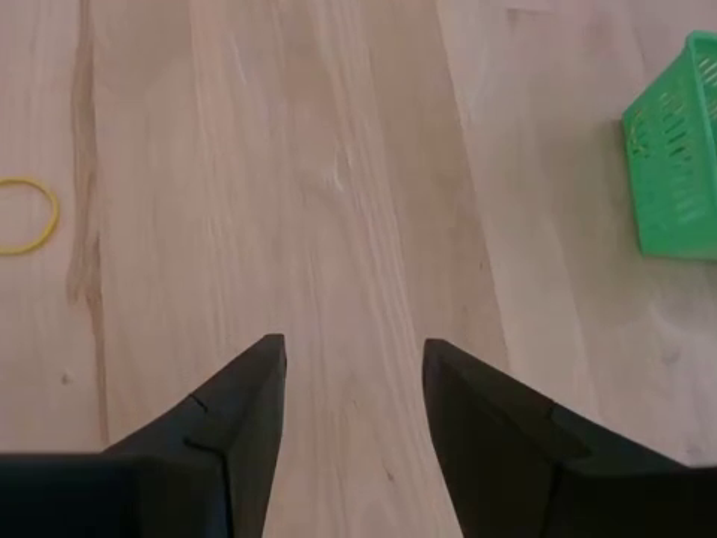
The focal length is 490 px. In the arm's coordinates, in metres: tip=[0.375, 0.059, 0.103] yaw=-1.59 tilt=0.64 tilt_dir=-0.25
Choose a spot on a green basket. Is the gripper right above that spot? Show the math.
Green basket: at (710, 215)
Spot straight below the gripper: (295, 377)
Error right in the image ≈ 0.189 m
Error up in the image ≈ 0.074 m
Image right, in the arm's axes = (cos(yaw), sin(yaw)) = (cos(-1.59), sin(-1.59)) = (-0.019, -1.000)
Image up, in the arm's axes = (-sin(yaw), cos(yaw)) = (1.000, -0.019)
Move = error right × image right + error up × image up = 0.189 × (-0.019, -1.000) + 0.074 × (1.000, -0.019) = (0.070, -0.190) m
New position = tip + move = (0.375, 0.059) + (0.070, -0.190) = (0.445, -0.131) m
Length of the move = √(0.070² + (-0.190)²) = 0.202 m
Lined up (within 0.02 m)? 0.202 ≥ 0.02, so no
